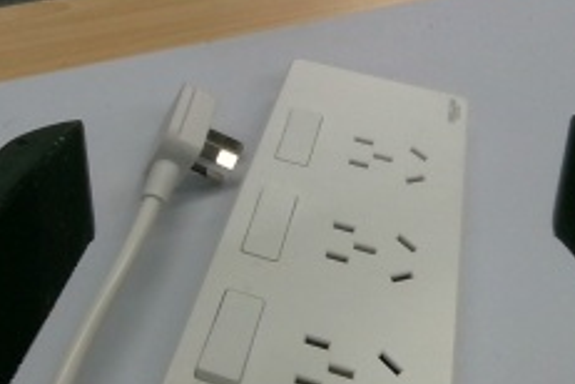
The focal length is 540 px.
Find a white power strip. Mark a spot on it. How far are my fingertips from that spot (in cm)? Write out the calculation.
Where the fingertips would meet: pixel (310, 148), depth ≈ 11.4 cm
White power strip: pixel (319, 330), depth ≈ 17.4 cm
Ahead = object depth − fingertip depth = 17.4 − 11.4 = 6.0 cm
Right of the fingertips ≈ 0.8 cm
Down from the fingertips ≈ 6.3 cm
Total distance = √(ahead² + right² + down²) = √(6.0² + 0.8² + 6.3²) = 8.7 cm
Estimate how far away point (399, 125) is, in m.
0.238
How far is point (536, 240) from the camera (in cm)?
23.0
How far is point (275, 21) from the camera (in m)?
0.358
